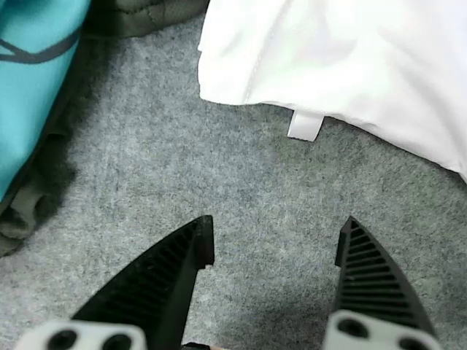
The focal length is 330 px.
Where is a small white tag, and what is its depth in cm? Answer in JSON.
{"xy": [305, 126], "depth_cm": 17.0}
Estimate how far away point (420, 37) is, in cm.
15.2
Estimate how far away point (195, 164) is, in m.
0.18
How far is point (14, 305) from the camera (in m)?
0.21
